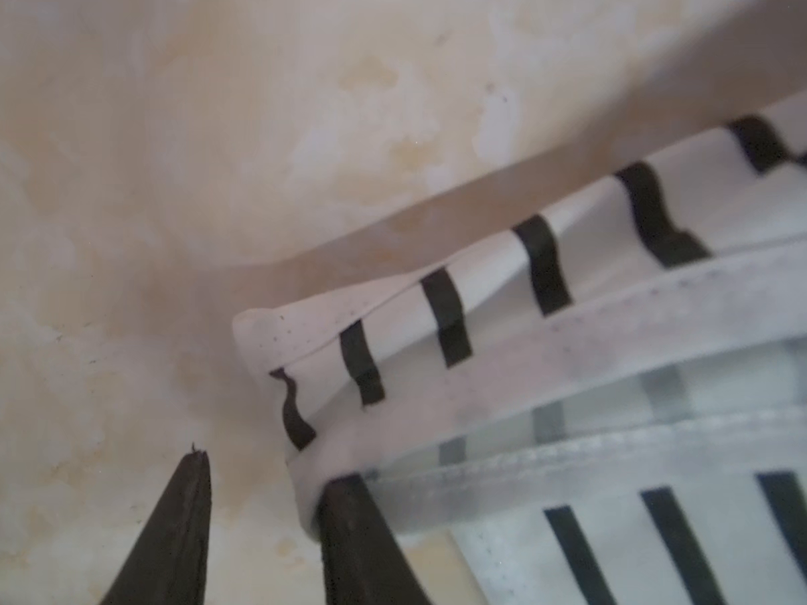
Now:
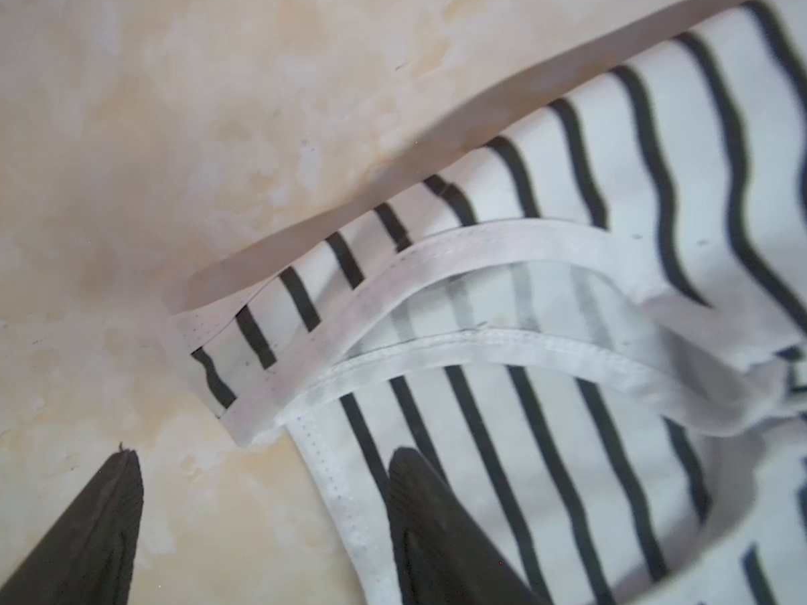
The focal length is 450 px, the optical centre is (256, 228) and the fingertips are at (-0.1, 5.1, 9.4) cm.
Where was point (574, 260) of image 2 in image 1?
out of view
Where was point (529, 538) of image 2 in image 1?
out of view
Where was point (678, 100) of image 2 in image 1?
out of view
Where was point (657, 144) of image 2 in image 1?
out of view
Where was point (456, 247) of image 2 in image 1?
out of view
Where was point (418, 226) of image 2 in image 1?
[728, 220]
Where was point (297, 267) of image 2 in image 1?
[455, 275]
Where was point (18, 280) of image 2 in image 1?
[71, 283]
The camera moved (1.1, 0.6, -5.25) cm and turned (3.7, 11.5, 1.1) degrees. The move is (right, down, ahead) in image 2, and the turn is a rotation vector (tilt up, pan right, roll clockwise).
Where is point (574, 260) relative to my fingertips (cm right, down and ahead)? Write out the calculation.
Match in image 1: out of view, so can't triangulate
Depth ≈ 13.1 cm
Right of the camera = (x - centre x) · depth / focal length = (574 - 256) · 13.1 / 450 = 9.3 cm
Down from the camera = (y - centre y) · depth / focal length = (260 - 228) · 13.1 / 450 = 0.9 cm
From the fingertips = (right, down, depth) - fingertips = (9.3, 0.9, 13.1) - (-0.1, 5.1, 9.4) = (9.4, -4.2, 3.7) cm
Is that point where the fingertips would close? no
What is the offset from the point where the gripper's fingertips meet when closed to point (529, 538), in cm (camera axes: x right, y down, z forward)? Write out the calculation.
Match in image 1: out of view, so can't triangulate
Depth ≈ 15.1 cm
Right of the camera ≈ 9.2 cm
Down from the camera ≈ 9.8 cm
From the fingertips = (right, down, depth) - fingertips = (9.2, 9.8, 15.1) - (-0.1, 5.1, 9.4) = (9.3, 4.7, 5.7) cm
Is that point where the fingertips would close? no
